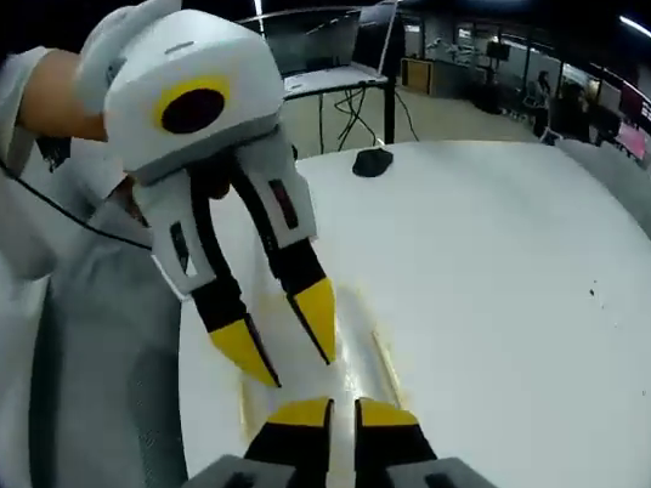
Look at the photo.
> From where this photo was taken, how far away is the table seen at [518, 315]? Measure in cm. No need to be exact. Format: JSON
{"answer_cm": 24}
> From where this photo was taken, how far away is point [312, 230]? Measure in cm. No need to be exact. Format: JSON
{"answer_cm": 13}
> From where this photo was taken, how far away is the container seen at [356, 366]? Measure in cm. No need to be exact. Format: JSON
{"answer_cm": 23}
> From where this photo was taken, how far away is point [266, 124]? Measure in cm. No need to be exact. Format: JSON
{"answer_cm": 11}
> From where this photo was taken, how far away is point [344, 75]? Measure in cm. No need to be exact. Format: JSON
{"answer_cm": 61}
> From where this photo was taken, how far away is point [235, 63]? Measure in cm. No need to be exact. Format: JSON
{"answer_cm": 7}
